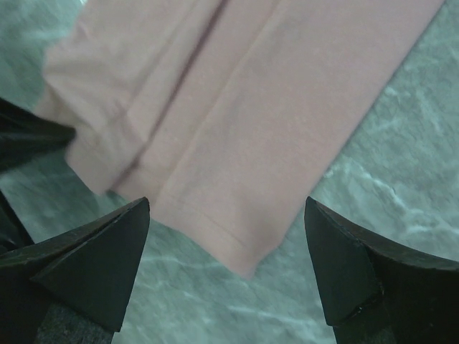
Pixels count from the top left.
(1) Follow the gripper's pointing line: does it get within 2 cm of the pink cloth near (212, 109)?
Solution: No
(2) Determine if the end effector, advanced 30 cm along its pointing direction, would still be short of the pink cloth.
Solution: No
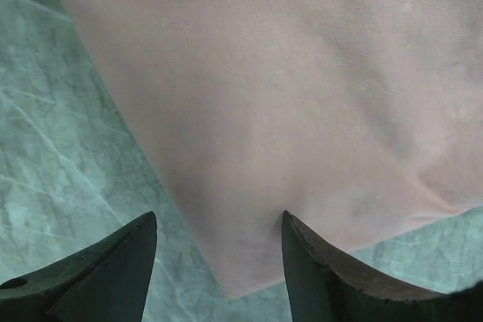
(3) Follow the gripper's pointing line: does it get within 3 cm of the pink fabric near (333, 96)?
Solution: No
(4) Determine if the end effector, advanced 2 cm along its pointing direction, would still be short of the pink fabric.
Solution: Yes
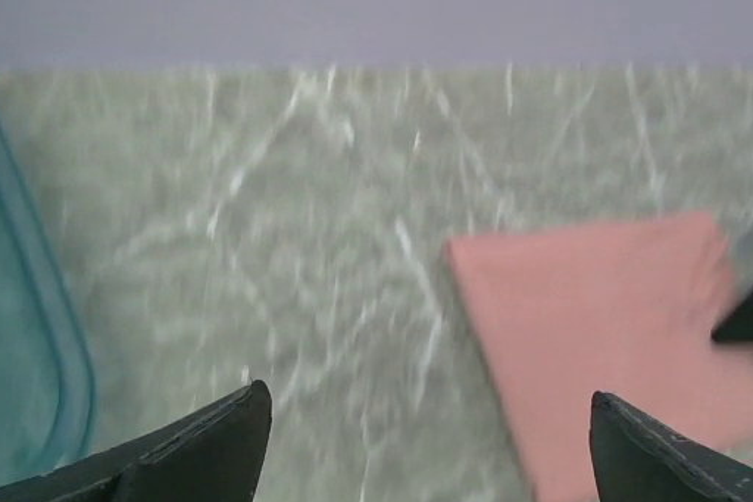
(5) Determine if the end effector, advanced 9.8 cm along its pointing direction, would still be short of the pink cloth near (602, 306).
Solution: Yes
